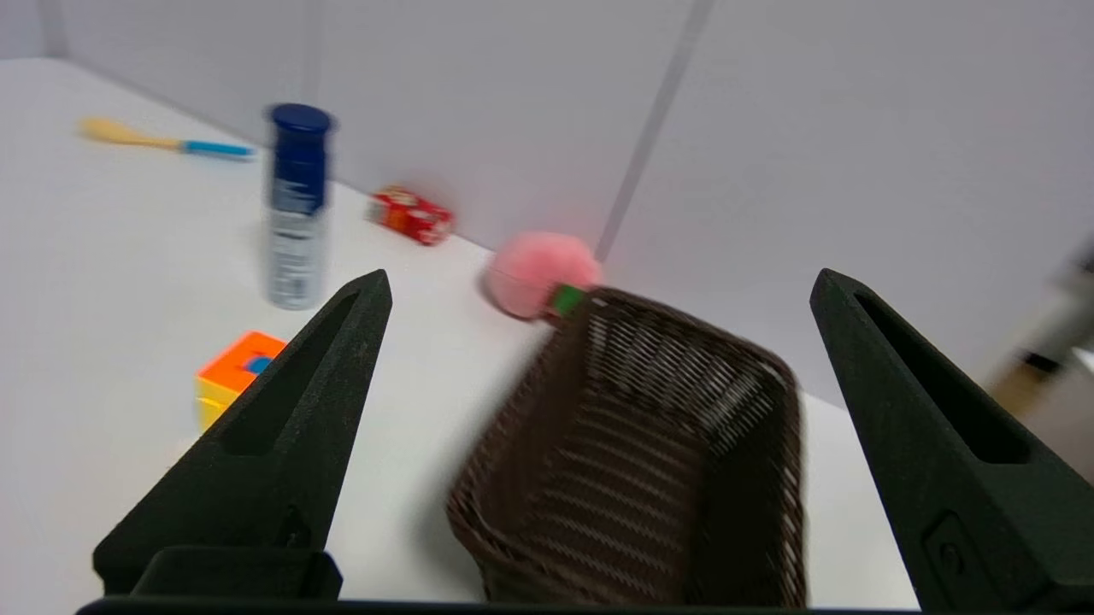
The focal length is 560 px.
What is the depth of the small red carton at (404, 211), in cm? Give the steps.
Physical size ≈ 10.3 cm
Opposite edges: (370, 196), (450, 233)
Apparent size = √((450 − 370)² + (233 − 196)²) = 88 px
Distance from the camera = focal length × physical size ÷ apparent size = 560 × 10.3 ÷ 88 = 65.5 cm
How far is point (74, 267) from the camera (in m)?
0.468
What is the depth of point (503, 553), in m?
0.273
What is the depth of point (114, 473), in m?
0.347
